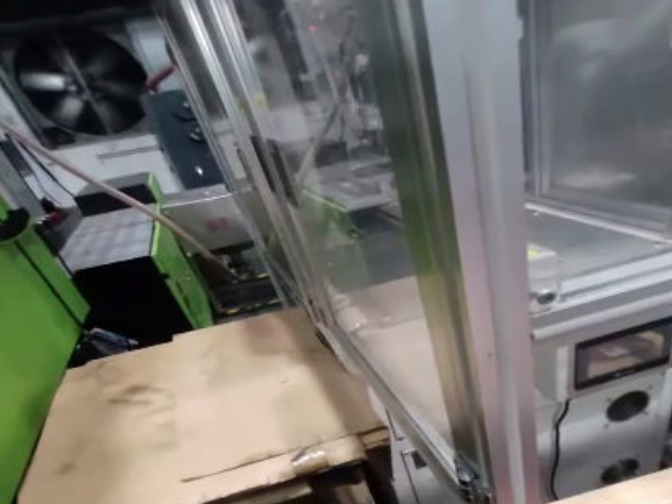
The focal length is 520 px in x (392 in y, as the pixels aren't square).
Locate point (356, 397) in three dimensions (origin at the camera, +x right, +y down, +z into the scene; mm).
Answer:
(30, 283, 721)

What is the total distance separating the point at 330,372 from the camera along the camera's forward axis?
0.80 metres

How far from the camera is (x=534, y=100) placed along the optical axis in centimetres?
120.7

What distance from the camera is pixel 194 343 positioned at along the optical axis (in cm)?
100.9

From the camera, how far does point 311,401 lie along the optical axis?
2.371 feet

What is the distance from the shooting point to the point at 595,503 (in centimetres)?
73.1

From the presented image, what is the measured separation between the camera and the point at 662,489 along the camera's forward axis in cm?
74.2

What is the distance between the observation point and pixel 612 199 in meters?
1.17

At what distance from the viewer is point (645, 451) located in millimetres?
1142

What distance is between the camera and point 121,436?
740 mm
